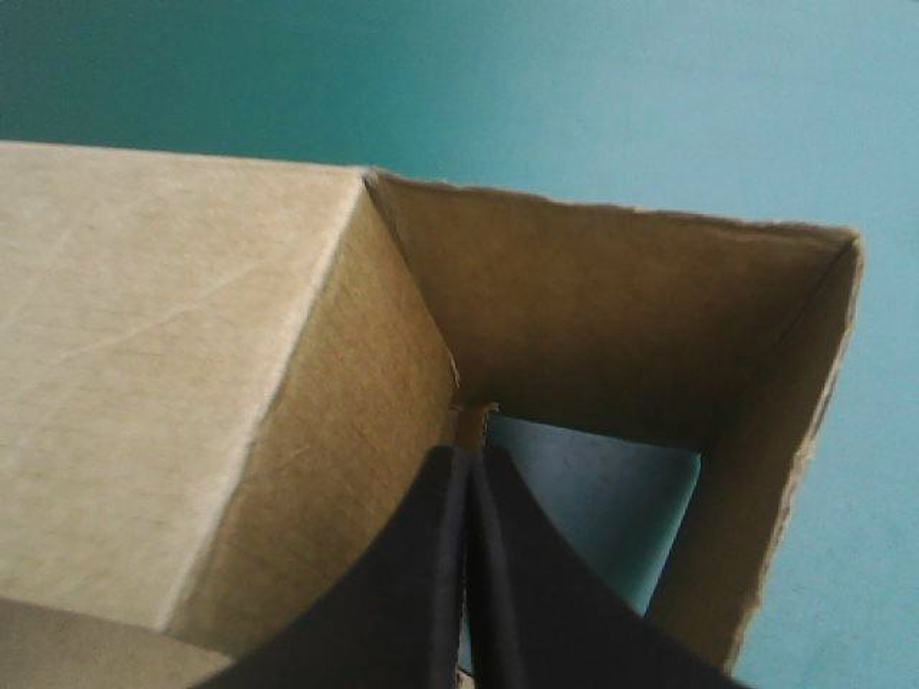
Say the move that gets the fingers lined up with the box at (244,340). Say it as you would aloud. Left by four centimetres, up by two centimetres.
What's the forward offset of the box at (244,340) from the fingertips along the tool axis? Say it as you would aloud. Three centimetres.
